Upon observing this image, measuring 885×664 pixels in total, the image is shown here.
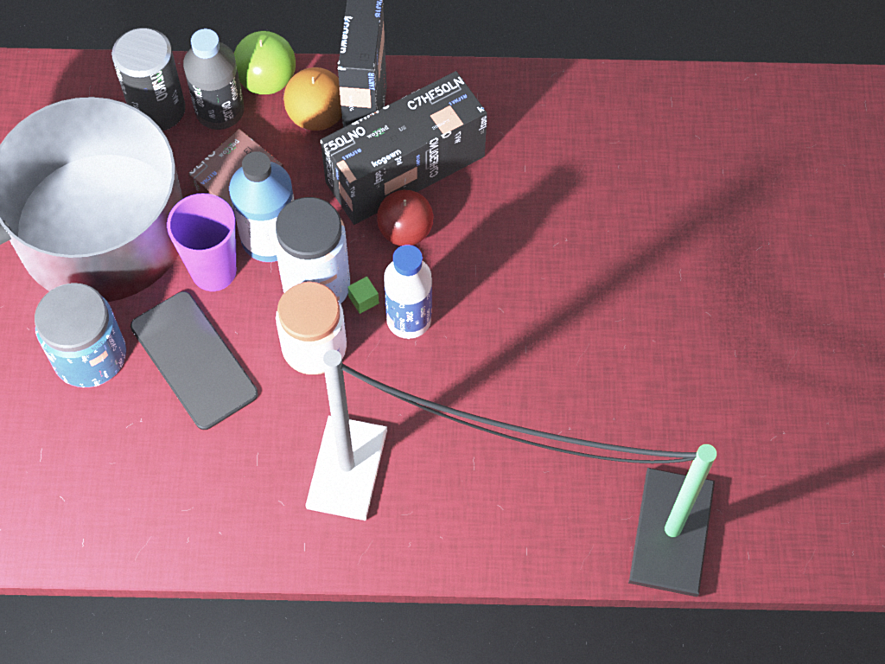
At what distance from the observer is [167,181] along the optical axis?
6.009 ft

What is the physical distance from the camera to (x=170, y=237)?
1678 millimetres

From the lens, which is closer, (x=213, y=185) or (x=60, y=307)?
(x=60, y=307)

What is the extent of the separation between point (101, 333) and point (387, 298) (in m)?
0.302

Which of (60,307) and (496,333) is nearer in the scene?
(60,307)

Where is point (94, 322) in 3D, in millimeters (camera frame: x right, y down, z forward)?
(-361, -9, 1643)

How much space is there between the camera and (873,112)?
6.177 feet

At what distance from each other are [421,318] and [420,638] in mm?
924

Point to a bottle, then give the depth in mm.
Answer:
(213,81), 1779 mm

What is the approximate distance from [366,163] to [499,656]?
1.034m

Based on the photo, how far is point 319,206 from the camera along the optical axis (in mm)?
1662

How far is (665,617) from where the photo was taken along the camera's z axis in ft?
8.243

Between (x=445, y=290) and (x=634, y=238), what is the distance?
227 mm

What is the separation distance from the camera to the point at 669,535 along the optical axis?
1642 millimetres

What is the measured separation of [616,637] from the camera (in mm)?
2498

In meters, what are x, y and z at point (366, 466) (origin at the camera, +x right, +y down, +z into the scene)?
(-0.080, 0.142, 1.673)

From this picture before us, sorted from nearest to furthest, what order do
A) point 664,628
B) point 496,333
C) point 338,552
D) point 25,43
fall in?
point 338,552 → point 496,333 → point 664,628 → point 25,43

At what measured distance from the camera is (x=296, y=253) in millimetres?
1641
